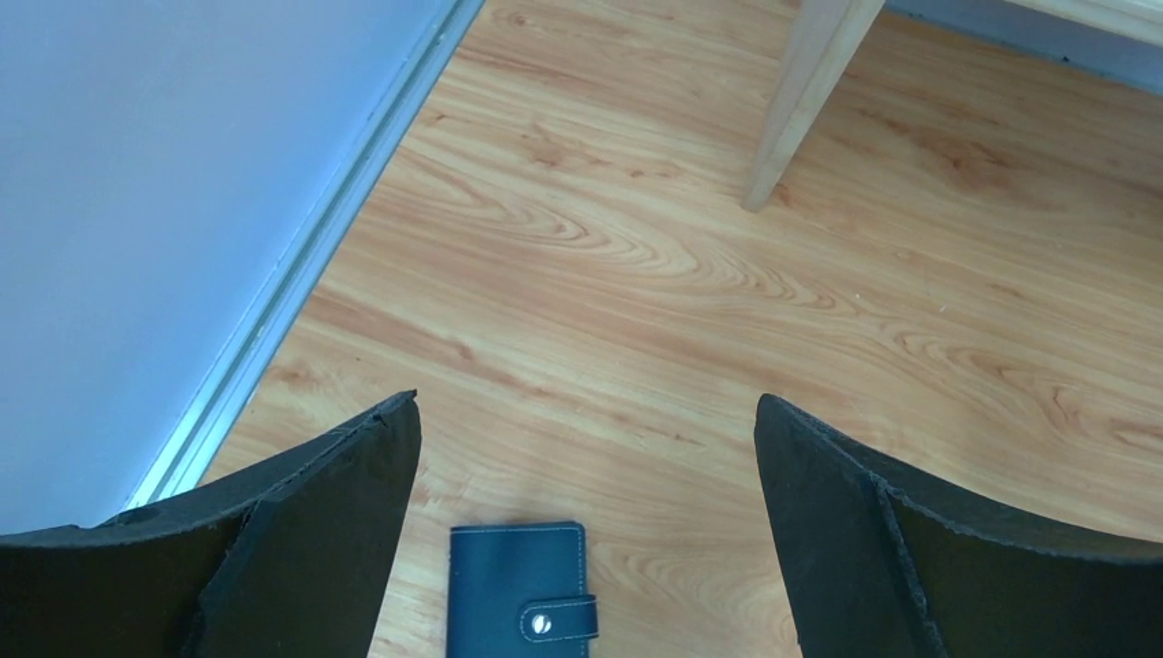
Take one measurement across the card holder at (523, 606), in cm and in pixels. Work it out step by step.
Real size ≈ 7.5 cm
Edges: (449, 590), (586, 590)
Apparent size = 586 − 449 = 137 px
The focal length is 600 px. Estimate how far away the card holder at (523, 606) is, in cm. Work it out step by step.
Distance from the camera = focal length × real size / apparent size = 600 × 7.5 / 137 = 32.8 cm
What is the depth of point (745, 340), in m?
0.41
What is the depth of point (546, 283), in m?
0.41
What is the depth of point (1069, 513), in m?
0.38
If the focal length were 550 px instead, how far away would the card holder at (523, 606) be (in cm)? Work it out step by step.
Distance from the camera = focal length × real size / apparent size = 550 × 7.5 / 137 = 30.1 cm
